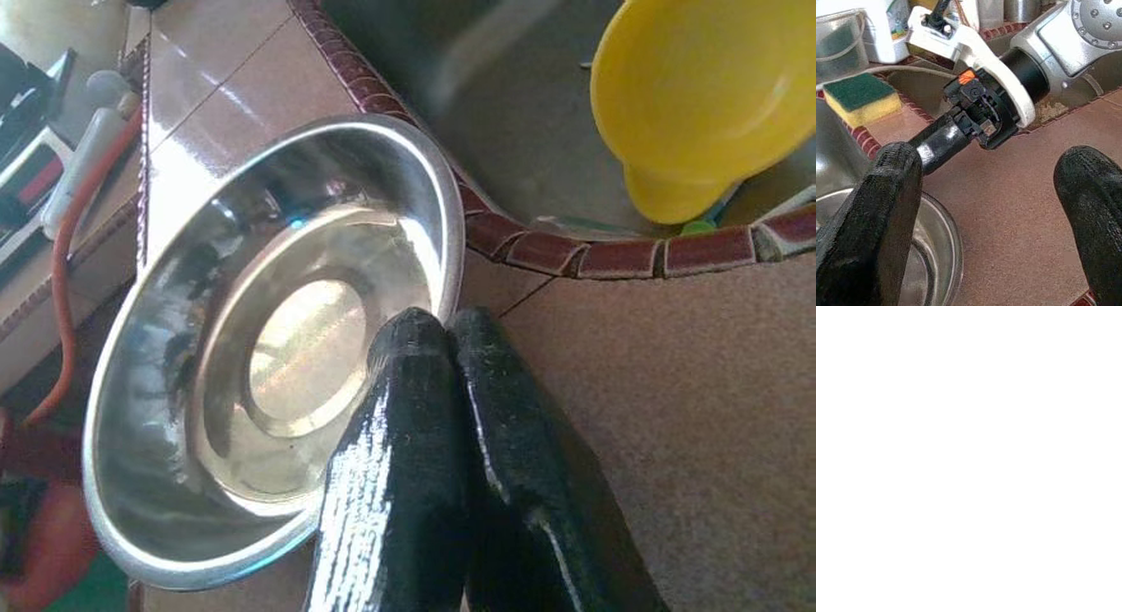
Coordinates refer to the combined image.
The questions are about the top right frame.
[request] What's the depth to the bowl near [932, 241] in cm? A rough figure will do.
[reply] 22 cm
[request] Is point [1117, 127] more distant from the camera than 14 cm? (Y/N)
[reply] Y
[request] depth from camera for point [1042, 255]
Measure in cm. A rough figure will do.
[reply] 21 cm
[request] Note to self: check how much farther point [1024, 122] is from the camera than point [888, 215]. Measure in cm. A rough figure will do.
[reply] 17 cm
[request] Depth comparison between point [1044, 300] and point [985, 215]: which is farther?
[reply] Point [985, 215]
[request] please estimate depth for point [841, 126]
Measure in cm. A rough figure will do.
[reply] 41 cm
